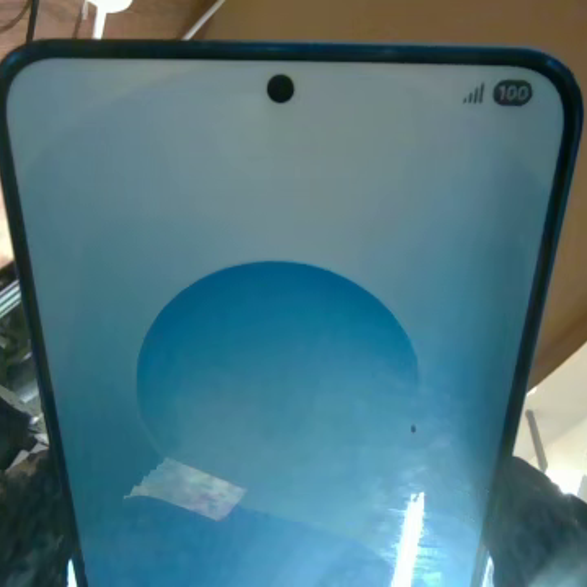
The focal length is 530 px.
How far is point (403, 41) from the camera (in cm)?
75.6
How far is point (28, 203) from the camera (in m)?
0.074
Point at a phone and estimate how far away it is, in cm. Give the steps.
Location: (284, 203)
Opposite edges: (26, 312), (538, 317)
Span in the image = sqrt((538 - 26)**2 + (317 - 312)**2) = 512 px
True span ~ 7.7 cm
Distance = focal length * true span / span in the image = 530 * 7.7 / 512 = 8.0 cm
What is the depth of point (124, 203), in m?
0.074
